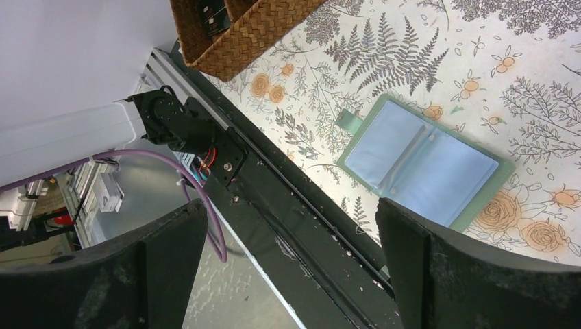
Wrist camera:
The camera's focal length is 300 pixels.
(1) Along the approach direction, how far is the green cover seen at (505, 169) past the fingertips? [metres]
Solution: 0.098 m forward.
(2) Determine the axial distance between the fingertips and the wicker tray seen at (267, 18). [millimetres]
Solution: About 340 mm along the axis.
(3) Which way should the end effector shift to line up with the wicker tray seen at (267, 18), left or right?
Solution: That's left.
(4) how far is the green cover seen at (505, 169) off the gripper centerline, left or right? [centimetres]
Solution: Probably 20.4 cm right.
